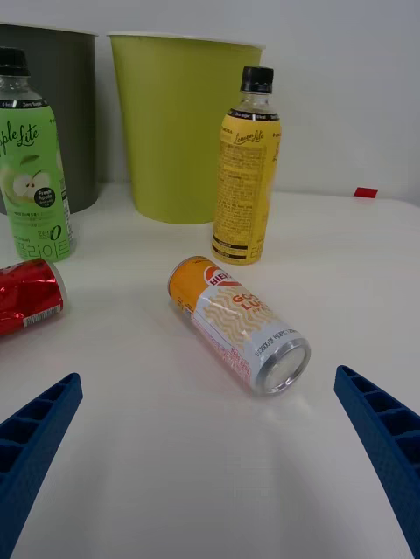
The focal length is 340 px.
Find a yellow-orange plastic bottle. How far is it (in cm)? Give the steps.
Position in the image: (247, 170)
Edges: (237, 265), (257, 67)
Apparent size = √((257 − 237)² + (265 − 67)²) = 199 px
Real size ≈ 20.6 cm
Distance from the camera = focal length × real size / apparent size = 340 × 20.6 / 199 = 35.2 cm
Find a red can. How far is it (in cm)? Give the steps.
Position in the image: (26, 297)
Edges: (20, 263), (34, 323)
Apparent size = √((34 − 20)² + (323 − 263)²) = 62 px
Real size ≈ 5.3 cm
Distance from the camera = focal length × real size / apparent size = 340 × 5.3 / 62 = 29.1 cm
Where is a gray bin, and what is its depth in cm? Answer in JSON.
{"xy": [61, 113], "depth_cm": 43.6}
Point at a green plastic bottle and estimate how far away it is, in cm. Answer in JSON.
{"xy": [33, 179], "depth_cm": 33.8}
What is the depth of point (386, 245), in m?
0.496
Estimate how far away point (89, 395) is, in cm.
24.7
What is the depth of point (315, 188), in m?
0.666
